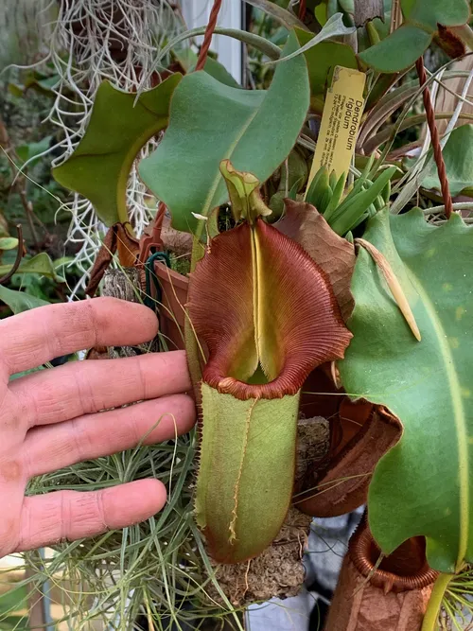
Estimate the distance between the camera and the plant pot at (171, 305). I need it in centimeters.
38.7 centimetres
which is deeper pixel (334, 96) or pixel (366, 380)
pixel (334, 96)
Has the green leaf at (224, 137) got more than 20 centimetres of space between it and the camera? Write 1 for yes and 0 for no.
1
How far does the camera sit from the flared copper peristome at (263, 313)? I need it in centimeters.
33.0 centimetres
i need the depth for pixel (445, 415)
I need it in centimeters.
29.8 centimetres
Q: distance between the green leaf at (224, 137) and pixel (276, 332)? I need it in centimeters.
9.8 centimetres
